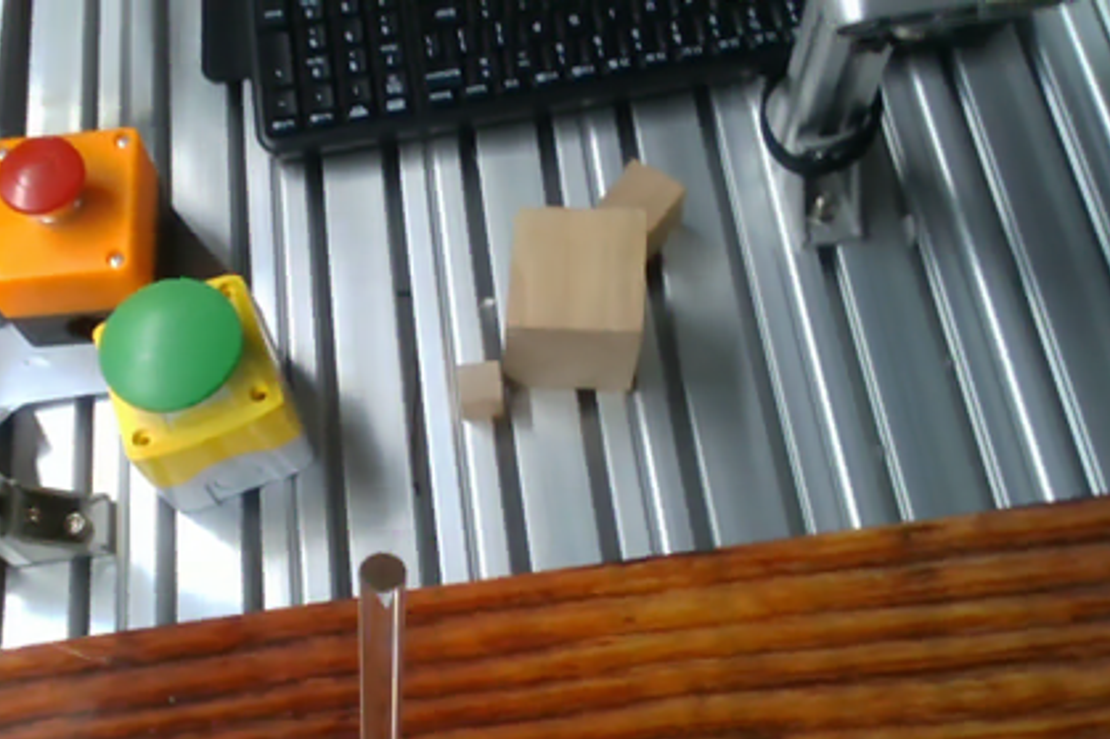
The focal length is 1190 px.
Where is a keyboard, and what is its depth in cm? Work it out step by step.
Pixel: (377, 70)
Edge pixels: (252, 76), (748, 76)
Span in the image = 748 - 252 = 496 px
Actual span ≈ 24.5 cm
Depth = focal length × actual span / span in the image = 1190 × 24.5 / 496 = 58.8 cm
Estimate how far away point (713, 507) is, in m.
0.515
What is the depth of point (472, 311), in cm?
56.8
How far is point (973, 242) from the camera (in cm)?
54.8
